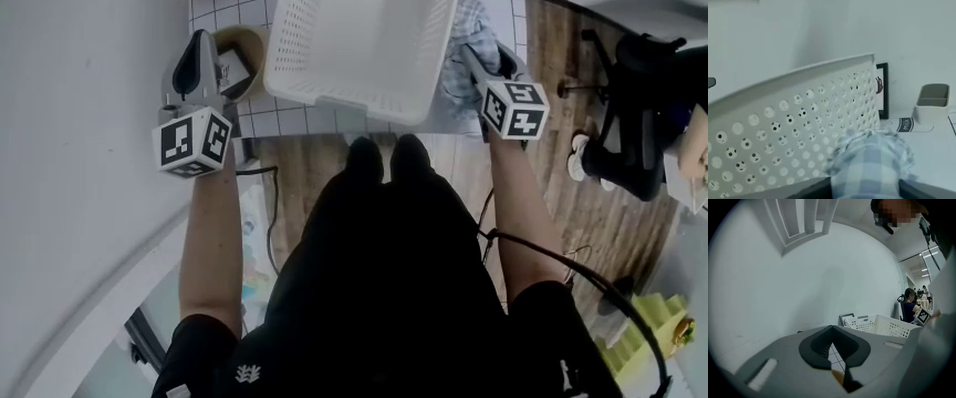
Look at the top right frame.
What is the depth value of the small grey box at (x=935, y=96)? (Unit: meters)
Approximately 0.324 meters.
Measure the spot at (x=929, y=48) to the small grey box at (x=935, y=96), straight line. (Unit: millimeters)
Roughly 162 millimeters.
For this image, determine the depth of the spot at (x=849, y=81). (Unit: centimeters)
Around 19.7 centimeters.
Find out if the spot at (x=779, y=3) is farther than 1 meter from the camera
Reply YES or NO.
NO
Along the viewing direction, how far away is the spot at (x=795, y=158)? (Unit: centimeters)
The camera is 15.0 centimeters from the spot at (x=795, y=158).
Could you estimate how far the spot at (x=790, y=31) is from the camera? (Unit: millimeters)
About 711 millimeters from the camera.
